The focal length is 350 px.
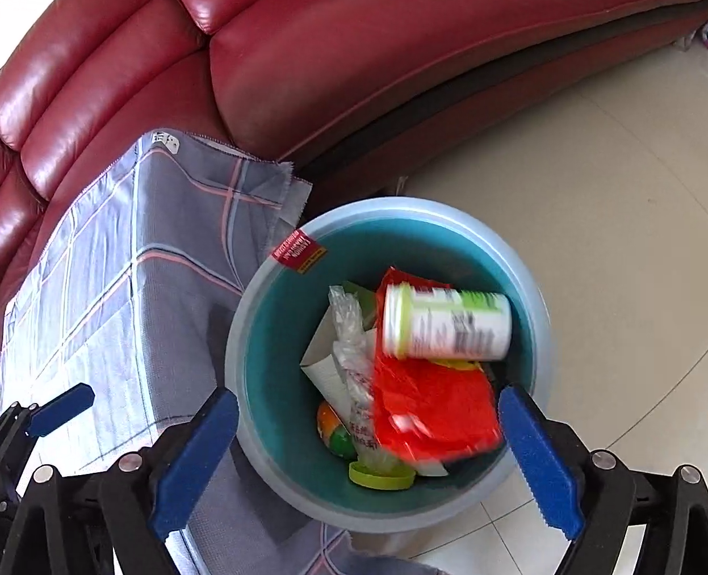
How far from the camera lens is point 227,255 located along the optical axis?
1.354ft

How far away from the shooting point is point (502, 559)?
441 millimetres

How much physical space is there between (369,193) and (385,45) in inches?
11.30

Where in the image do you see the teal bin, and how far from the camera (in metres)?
[260, 322], 0.280 metres

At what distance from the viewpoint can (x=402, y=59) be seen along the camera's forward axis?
41.1 cm

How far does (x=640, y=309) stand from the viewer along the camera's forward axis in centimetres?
49.8

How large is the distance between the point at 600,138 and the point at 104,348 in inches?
39.10

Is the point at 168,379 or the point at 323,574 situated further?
the point at 323,574

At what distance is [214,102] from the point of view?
0.48 meters

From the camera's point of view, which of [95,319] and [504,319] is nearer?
[504,319]

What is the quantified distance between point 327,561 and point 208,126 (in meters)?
0.57

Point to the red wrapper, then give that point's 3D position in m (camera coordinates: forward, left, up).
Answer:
(431, 401), at (0.207, -0.048, -0.071)

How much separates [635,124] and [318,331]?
92.6 cm

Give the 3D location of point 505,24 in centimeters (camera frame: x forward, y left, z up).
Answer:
(39.0, -22.8, 41.3)

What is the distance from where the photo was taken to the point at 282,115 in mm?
428

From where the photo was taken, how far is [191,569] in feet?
0.50

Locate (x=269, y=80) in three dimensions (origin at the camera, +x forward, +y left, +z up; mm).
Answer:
(438, 127, 303)

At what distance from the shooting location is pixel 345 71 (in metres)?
0.41
